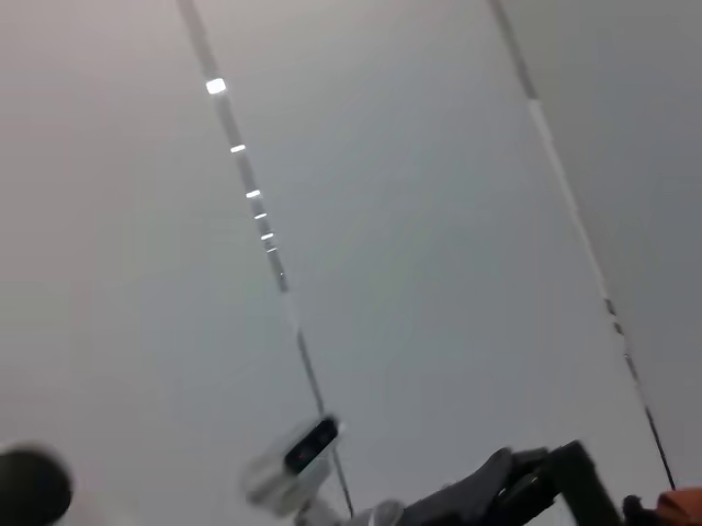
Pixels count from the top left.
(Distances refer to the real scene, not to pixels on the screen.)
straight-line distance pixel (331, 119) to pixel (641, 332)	464 millimetres
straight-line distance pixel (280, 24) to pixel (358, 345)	412 millimetres
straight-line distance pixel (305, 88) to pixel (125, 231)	281 millimetres
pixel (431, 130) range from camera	846 millimetres
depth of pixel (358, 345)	815 millimetres
